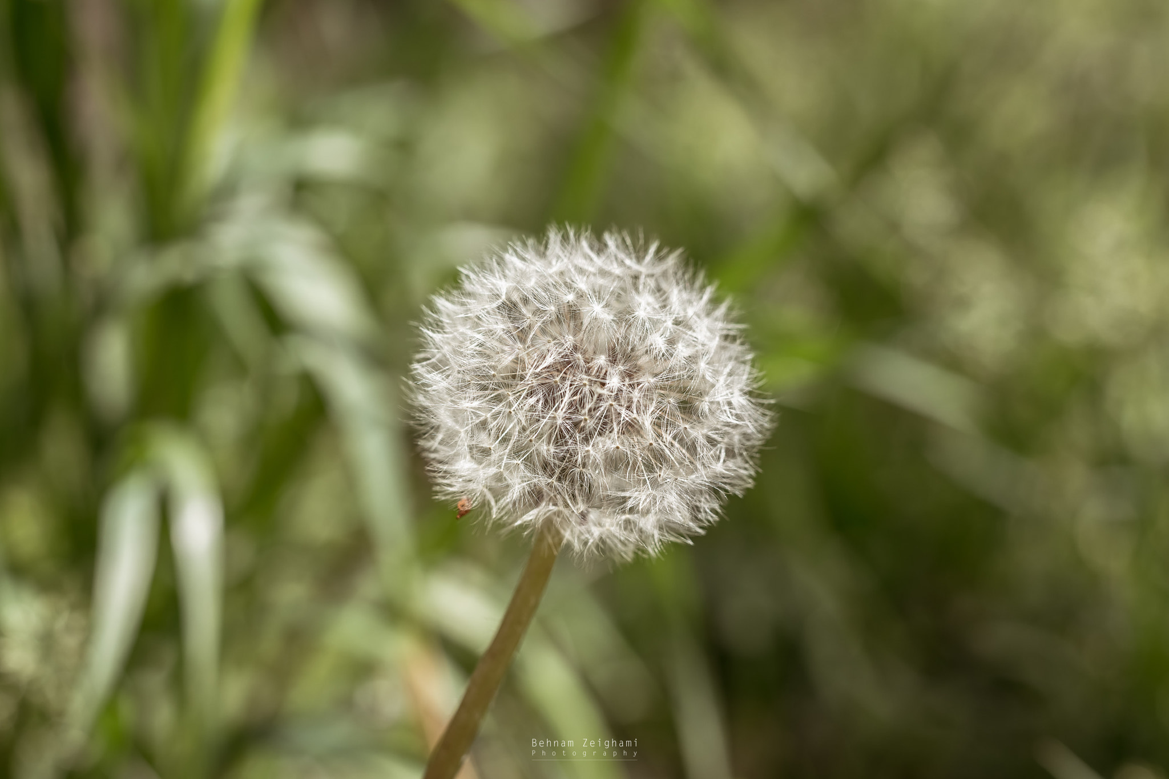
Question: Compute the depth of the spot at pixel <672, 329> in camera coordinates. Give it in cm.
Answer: 13.7 centimetres.

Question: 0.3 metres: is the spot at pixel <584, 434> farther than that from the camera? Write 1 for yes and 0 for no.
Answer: 0

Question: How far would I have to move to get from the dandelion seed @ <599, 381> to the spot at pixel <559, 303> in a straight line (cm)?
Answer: 1.3 centimetres.

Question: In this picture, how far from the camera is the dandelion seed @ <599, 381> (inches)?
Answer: 5.1 inches.

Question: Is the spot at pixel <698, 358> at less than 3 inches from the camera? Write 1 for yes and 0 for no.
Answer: 0

